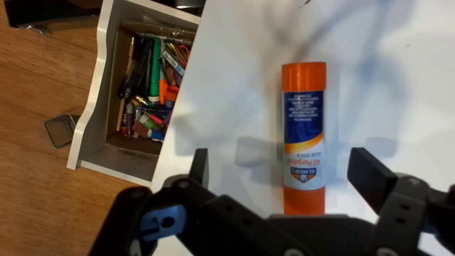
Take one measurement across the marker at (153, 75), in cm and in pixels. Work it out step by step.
Real size ≈ 13.0 cm
Edge pixels: (153, 103), (155, 38)
Size in the image = √((155 - 153)² + (103 - 38)²) = 65 px
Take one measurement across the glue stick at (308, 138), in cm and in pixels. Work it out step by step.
Real size ≈ 2.4 cm
Edge pixels: (284, 138), (323, 138)
Size in the image = 323 - 284 = 39 px
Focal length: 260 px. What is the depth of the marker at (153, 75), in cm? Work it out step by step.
Distance from the camera = focal length · real size / size in the image = 260 · 13.0 / 65 = 52.0 cm
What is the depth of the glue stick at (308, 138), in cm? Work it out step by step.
Distance from the camera = focal length · real size / size in the image = 260 · 2.4 / 39 = 16.0 cm
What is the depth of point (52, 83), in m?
0.93
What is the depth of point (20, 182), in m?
1.00
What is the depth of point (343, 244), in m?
0.08
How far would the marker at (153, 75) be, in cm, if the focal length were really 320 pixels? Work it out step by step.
Distance from the camera = focal length · real size / size in the image = 320 · 13.0 / 65 = 64.0 cm
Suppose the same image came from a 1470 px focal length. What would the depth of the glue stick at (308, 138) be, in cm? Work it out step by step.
Distance from the camera = focal length · real size / size in the image = 1470 · 2.4 / 39 = 90.5 cm
